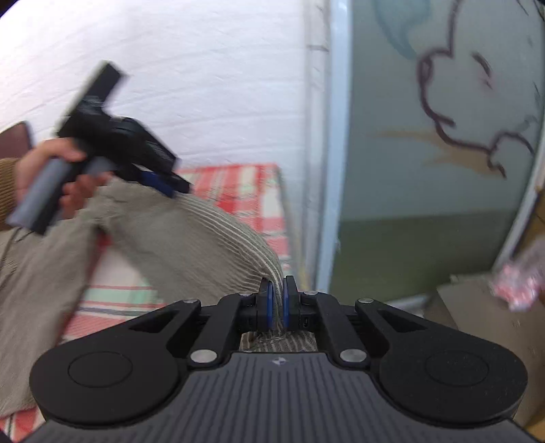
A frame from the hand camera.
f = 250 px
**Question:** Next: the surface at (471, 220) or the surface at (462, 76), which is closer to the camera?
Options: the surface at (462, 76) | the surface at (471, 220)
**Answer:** the surface at (462, 76)

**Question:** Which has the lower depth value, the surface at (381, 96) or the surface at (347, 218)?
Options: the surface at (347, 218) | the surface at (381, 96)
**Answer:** the surface at (381, 96)

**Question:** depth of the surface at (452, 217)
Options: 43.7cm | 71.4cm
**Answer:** 71.4cm

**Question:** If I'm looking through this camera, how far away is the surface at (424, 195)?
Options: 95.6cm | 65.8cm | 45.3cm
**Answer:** 65.8cm

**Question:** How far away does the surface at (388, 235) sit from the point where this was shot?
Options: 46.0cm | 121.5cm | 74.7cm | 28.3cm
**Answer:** 74.7cm

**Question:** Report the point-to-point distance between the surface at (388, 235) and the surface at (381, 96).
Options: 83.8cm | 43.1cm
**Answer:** 43.1cm

